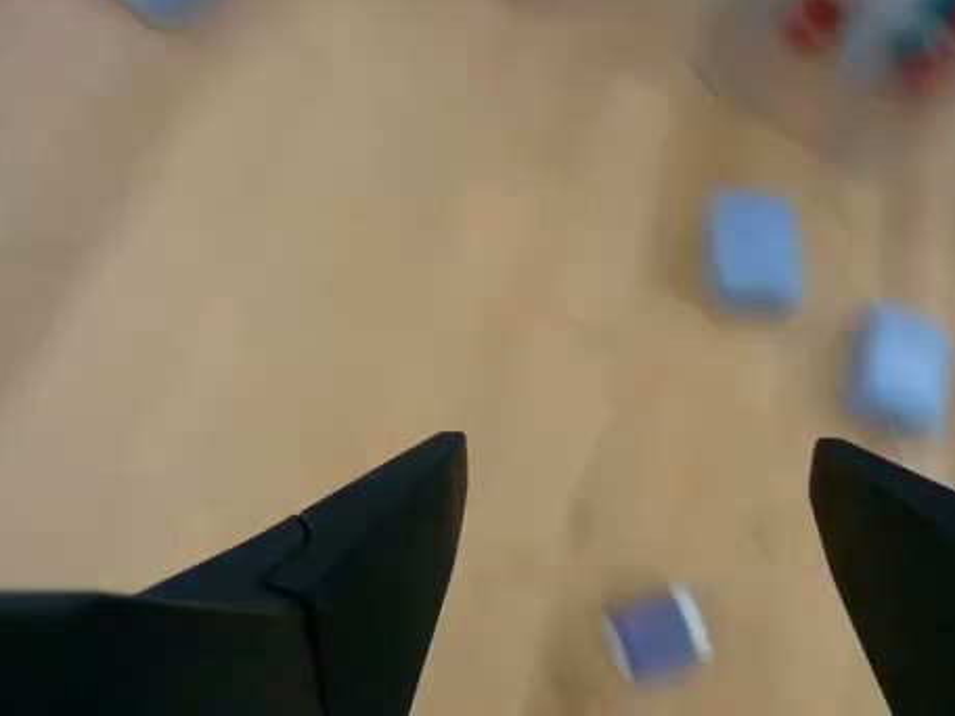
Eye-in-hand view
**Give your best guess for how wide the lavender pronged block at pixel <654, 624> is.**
about 3.6 cm

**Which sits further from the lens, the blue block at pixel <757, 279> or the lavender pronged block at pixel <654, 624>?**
the blue block

